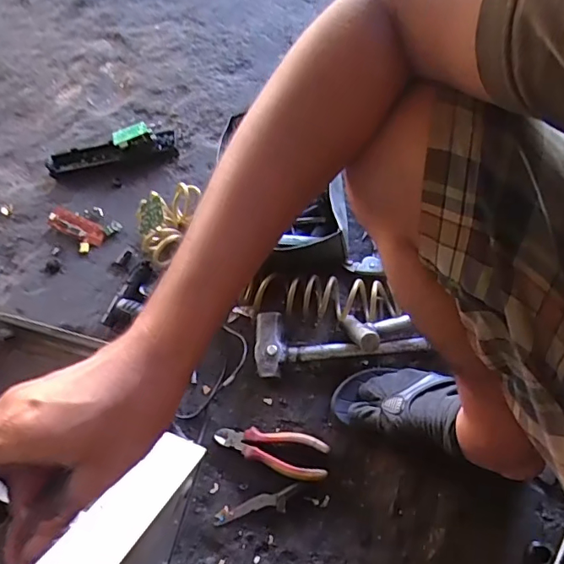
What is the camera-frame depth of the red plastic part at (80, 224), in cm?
95.3
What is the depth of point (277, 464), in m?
0.727
